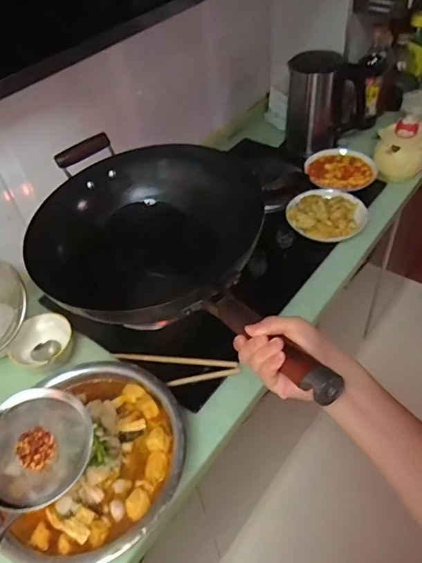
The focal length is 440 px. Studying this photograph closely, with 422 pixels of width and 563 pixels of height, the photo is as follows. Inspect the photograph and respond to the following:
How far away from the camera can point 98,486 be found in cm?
61.1

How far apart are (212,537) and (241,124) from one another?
1.322 metres

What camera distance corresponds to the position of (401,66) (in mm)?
1316

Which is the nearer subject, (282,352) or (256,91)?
(282,352)

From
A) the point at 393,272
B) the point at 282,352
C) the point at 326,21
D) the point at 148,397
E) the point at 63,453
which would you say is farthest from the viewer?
the point at 393,272

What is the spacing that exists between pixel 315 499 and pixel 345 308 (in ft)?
3.378

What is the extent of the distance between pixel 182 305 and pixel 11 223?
20.33 inches

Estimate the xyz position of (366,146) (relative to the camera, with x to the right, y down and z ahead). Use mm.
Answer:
(451, -390, 1286)

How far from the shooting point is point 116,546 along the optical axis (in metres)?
0.545

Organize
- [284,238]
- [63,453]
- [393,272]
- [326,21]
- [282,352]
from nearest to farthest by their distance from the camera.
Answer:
1. [282,352]
2. [63,453]
3. [284,238]
4. [326,21]
5. [393,272]

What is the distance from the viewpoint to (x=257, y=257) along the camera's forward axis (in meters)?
0.893

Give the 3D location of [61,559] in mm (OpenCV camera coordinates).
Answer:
(-184, 341, 544)

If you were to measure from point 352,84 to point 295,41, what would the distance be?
0.796 ft

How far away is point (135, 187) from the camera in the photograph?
695mm

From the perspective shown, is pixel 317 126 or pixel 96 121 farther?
pixel 317 126

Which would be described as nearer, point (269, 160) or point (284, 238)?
point (284, 238)

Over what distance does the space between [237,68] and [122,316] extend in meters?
1.075

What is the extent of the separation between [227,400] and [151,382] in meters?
0.141

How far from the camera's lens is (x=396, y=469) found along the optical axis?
1.342ft

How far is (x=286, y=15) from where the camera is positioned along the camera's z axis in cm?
125.3

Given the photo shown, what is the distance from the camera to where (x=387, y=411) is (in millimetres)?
419

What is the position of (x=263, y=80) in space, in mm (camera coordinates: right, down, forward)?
(163, -626, 1382)

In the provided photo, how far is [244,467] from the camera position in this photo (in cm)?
142.5
